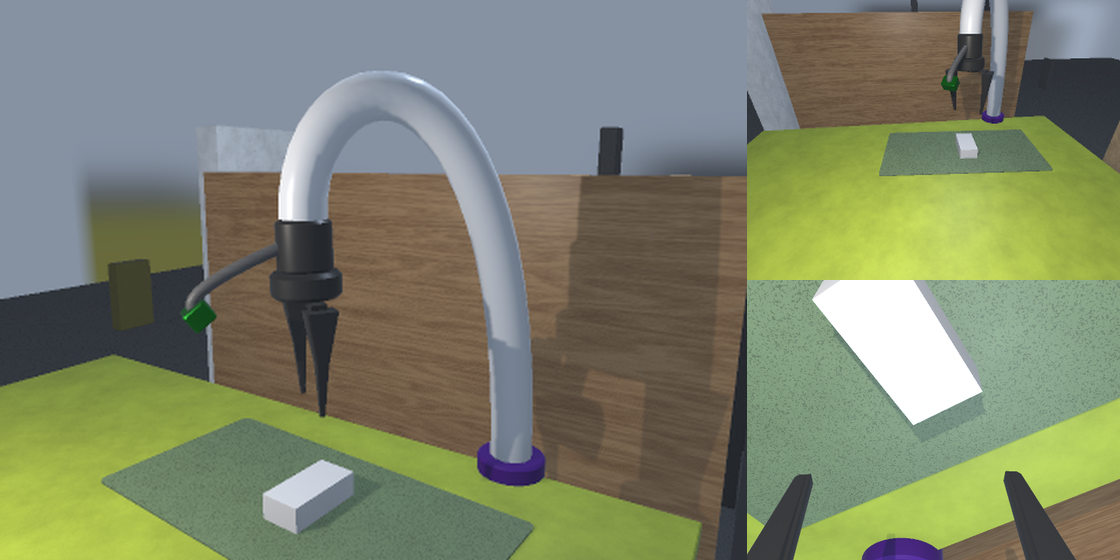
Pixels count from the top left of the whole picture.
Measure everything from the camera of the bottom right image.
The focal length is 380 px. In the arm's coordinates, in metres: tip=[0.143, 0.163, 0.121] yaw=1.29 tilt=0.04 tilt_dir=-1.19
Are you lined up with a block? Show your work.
Block: pixel (902, 342)
Going straight down, the gripper lands at: (912, 359)
Offset right in the image: about -0.005 m
Offset up in the image: about 0.011 m
Image right, in the arm's axes = (cos(yaw), sin(yaw)) = (cos(1.29), sin(1.29)) = (0.277, 0.961)
Image up, in the arm's axes = (-sin(yaw), cos(yaw)) = (-0.961, 0.277)
Move = offset right * image right + offset up * image up = -0.005 * (0.277, 0.961) + 0.011 * (-0.961, 0.277) = (-0.012, -0.002) m
Goal = tip + move = (0.143, 0.163) + (-0.012, -0.002) = (0.131, 0.161) m
Distance to move = sqrt((-0.012)^2 + (-0.002)^2) = 0.012 m
Lined up (within 0.02 m)? 0.012 < 0.02, so yes
